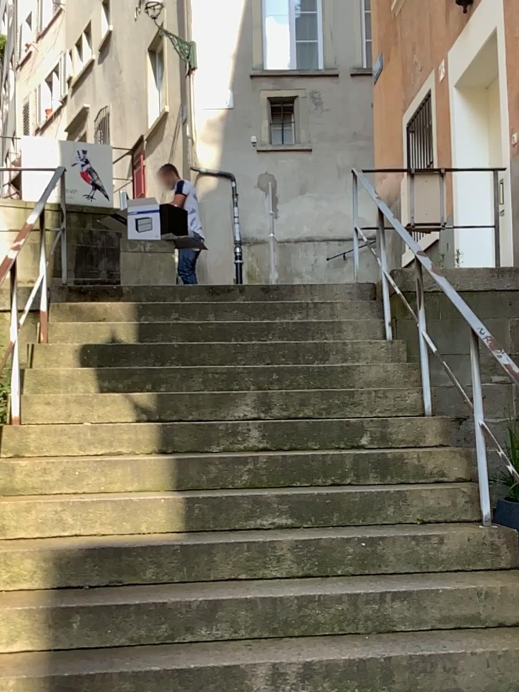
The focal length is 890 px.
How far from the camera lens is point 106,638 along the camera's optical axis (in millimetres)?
3246

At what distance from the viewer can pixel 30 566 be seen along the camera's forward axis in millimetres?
3566

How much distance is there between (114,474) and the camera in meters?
4.24

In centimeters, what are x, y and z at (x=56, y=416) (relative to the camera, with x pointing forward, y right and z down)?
(481, -110, 38)

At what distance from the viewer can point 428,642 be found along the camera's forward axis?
3226 millimetres

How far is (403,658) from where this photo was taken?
3.14 metres

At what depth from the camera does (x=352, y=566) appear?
11.8 feet

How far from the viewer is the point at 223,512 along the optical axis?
3948mm

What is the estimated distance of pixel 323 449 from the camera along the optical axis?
14.9 feet

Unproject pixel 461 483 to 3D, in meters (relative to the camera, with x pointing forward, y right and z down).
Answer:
(4.38, 1.01, 0.69)

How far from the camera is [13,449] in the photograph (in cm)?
446

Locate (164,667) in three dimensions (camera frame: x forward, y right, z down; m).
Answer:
(3.09, -0.34, 1.14)
